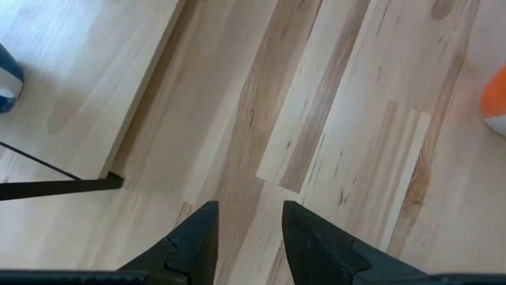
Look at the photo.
- sideways move to the orange mug: Right 20.8 cm
- Gripper-view vertical move to the orange mug: Up
